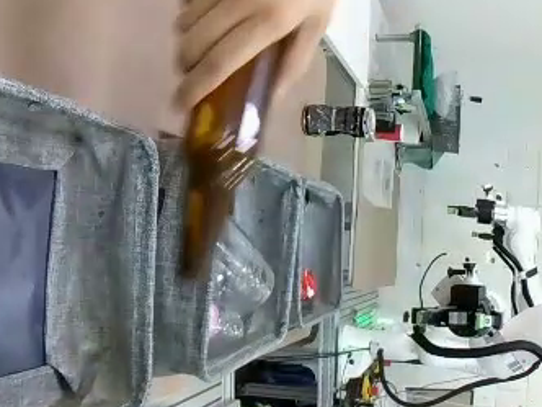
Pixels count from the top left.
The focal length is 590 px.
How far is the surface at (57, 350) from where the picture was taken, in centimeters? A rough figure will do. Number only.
45
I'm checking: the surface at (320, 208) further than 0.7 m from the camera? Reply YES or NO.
YES
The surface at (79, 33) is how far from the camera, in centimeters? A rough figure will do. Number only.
48
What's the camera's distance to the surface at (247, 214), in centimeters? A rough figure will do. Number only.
78
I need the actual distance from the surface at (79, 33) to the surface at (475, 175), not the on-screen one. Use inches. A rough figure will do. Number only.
126
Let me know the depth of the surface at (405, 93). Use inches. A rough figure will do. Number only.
86
